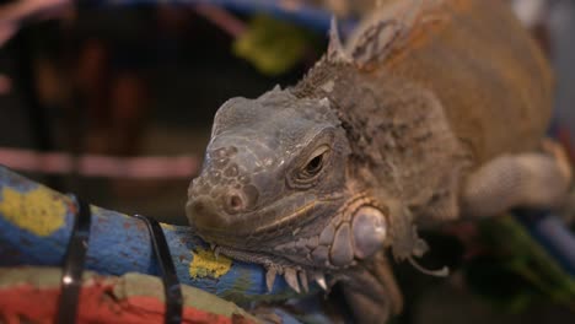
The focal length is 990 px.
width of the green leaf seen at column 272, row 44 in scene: 3.6 centimetres
